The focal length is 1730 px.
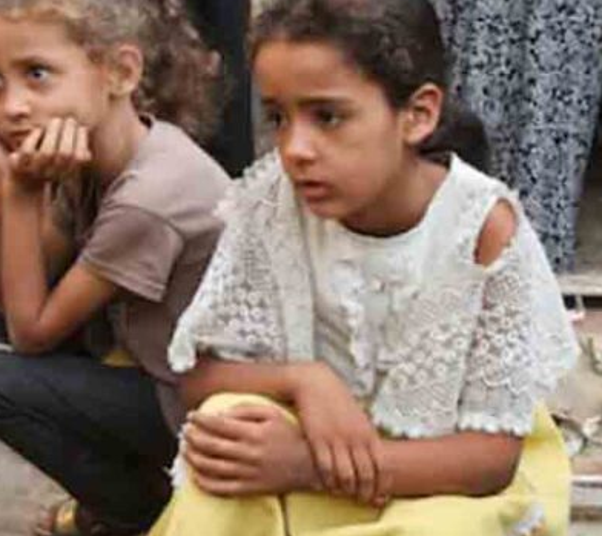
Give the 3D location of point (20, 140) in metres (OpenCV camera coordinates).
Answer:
(-0.43, -0.19, 2.66)

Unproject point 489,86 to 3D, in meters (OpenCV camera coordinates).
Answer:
(0.44, -0.42, 4.05)

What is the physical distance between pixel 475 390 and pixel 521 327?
4.2 inches

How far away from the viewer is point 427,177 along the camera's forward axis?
240 cm

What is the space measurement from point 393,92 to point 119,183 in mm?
550

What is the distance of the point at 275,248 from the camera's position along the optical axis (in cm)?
243

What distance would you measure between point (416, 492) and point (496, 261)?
333 millimetres

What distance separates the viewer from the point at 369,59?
2.26 meters

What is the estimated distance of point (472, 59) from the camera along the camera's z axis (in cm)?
403

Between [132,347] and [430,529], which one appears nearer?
[430,529]

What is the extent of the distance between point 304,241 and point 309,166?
18 cm

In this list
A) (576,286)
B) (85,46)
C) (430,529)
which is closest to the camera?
(430,529)

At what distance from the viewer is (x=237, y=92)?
12.1 ft

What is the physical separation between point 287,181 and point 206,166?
336mm

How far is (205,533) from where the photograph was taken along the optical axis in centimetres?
233

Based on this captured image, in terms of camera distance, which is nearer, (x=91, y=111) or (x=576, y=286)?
(x=91, y=111)

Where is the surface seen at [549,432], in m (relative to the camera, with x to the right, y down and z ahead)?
(0.39, 0.26, 2.67)

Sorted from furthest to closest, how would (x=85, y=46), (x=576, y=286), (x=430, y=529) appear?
1. (x=576, y=286)
2. (x=85, y=46)
3. (x=430, y=529)

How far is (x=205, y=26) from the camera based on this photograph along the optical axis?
3656 mm

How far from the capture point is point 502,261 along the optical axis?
2356mm

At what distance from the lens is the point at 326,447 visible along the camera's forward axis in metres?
2.32

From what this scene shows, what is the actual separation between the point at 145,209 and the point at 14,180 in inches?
8.3
